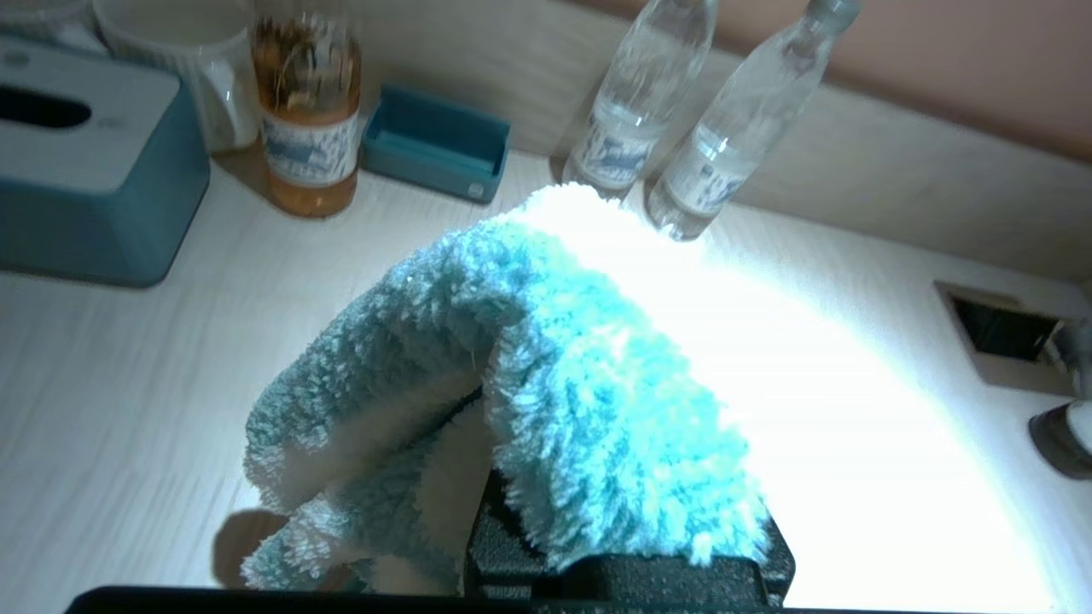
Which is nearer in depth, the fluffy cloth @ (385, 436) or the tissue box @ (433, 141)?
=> The fluffy cloth.
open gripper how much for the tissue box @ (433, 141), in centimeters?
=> Approximately 7.4 cm.
